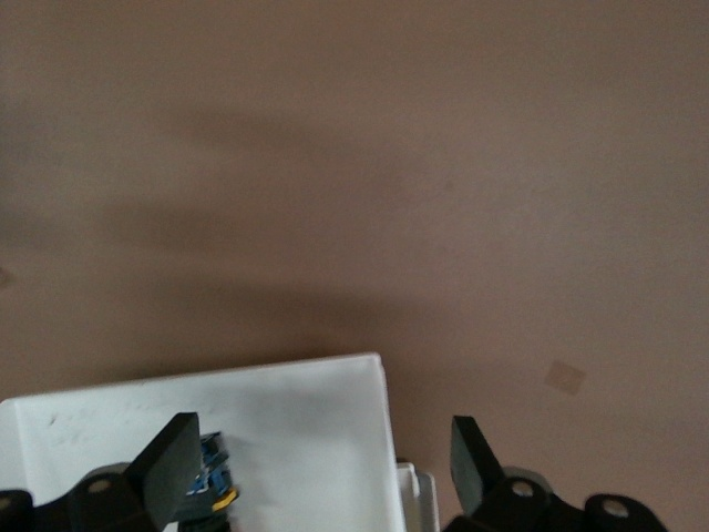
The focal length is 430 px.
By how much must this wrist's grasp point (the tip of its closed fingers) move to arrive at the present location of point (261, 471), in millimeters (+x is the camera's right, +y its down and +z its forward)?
(-51, 73, 113)

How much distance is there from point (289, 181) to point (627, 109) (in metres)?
0.301

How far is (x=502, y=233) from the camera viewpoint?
38.0 cm

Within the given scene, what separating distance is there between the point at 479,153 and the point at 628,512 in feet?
1.077

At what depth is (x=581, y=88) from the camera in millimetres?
366

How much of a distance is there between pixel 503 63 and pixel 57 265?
0.472 m

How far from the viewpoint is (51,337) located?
1.435 feet

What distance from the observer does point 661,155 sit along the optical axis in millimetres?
361

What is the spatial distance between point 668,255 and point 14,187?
0.625m

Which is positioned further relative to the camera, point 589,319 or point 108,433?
point 589,319

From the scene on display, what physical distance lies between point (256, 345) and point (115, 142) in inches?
9.57

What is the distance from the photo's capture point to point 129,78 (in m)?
0.414

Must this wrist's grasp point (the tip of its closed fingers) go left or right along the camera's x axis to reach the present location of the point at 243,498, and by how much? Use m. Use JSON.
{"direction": "left", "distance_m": 0.065}

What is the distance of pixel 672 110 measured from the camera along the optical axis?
358mm

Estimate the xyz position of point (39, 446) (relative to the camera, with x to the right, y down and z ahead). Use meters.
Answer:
(-0.225, 0.126, 0.300)

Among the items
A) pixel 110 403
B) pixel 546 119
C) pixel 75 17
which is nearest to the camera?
pixel 110 403

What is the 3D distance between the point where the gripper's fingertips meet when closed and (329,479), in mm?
132

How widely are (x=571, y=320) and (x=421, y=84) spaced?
24.8 cm

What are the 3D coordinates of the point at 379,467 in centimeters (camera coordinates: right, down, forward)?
(1.4, 12.2, 26.1)

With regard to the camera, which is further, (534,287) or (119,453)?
(534,287)

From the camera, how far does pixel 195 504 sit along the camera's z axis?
0.895 feet

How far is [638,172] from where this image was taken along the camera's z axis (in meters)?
0.364

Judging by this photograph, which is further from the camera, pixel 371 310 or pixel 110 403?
pixel 371 310

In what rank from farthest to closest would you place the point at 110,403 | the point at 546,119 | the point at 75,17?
the point at 75,17 > the point at 546,119 > the point at 110,403

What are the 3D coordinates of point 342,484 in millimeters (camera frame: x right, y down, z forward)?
(-9, 138, 270)

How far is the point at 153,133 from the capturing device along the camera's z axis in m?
0.414

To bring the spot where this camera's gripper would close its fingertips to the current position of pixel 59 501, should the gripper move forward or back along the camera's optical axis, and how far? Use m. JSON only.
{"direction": "back", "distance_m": 0.058}
